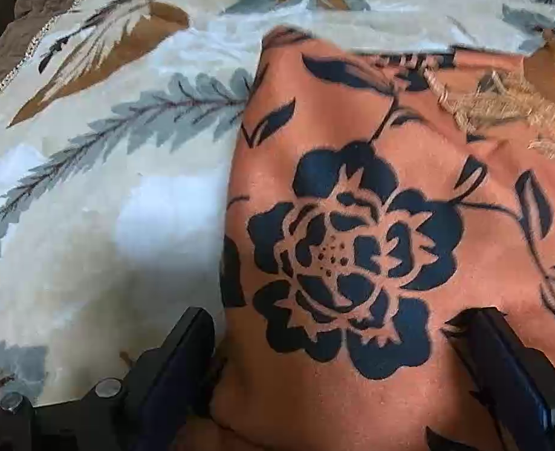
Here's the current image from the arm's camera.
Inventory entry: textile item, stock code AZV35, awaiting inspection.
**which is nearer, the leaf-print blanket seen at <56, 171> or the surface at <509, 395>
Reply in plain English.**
The closer one is the surface at <509, 395>.

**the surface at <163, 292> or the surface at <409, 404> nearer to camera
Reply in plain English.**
The closer one is the surface at <409, 404>.

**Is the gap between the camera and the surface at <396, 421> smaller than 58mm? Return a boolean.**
false

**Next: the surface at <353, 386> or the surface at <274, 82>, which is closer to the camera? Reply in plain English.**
The nearer one is the surface at <353, 386>.

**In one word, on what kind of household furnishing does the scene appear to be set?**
Bed

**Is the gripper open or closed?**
It is open.

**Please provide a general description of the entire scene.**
A piece of orange fabric with a dark floral print lies on a pale cloth patterned with leaves in grey and brown. Tan stitching or embroidery is visible near the upper right of the orange fabric. Two dark gripper fingers extend into view from the lower edge of the image.

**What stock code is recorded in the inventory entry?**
The recorded stock code is AZV35.

